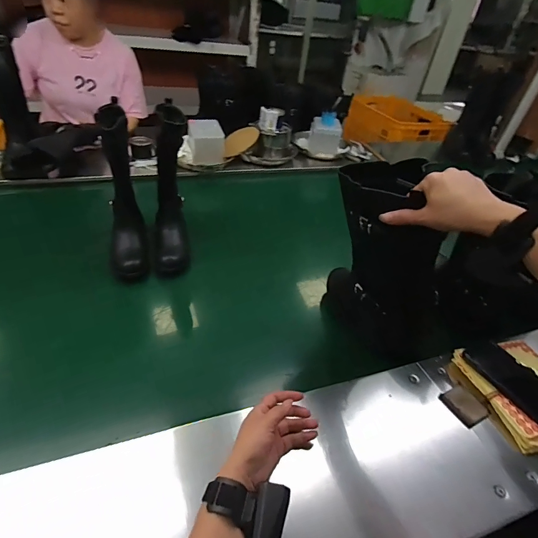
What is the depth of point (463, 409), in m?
0.566
